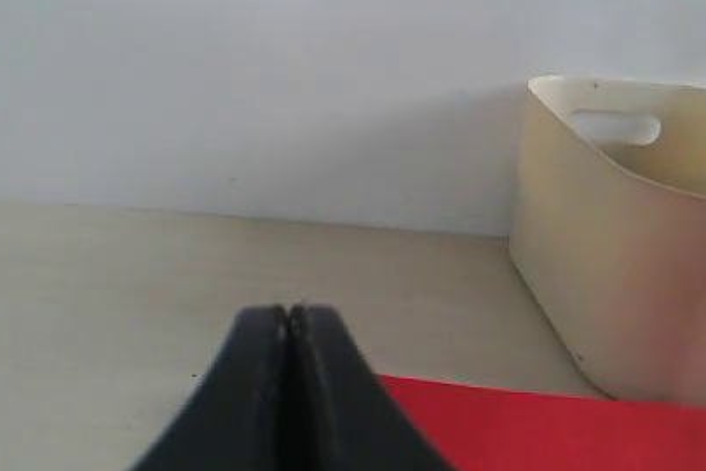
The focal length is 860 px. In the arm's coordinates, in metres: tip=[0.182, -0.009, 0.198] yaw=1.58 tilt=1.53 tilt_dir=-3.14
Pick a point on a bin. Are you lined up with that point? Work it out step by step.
Bin: pixel (672, 266)
Going straight down, the gripper lands: below the image
Gap right in the image ≈ 0.226 m
Gap up in the image ≈ 0.313 m
Image right, in the arm's axes = (cos(yaw), sin(yaw)) = (cos(1.58), sin(1.58)) = (-0.009, 1.000)
Image up, in the arm's axes = (-sin(yaw), cos(yaw)) = (-1.000, -0.009)
Move = gap right * image right + gap up * image up = 0.226 * (-0.009, 1.000) + 0.313 * (-1.000, -0.009) = (-0.315, 0.223) m
New position = tip + move = (0.182, -0.009) + (-0.315, 0.223) = (-0.133, 0.214) m
Distance to move = sqrt((-0.315)^2 + 0.223^2) = 0.386 m
Lined up (within 0.02 m)? 0.386 >= 0.02, so no
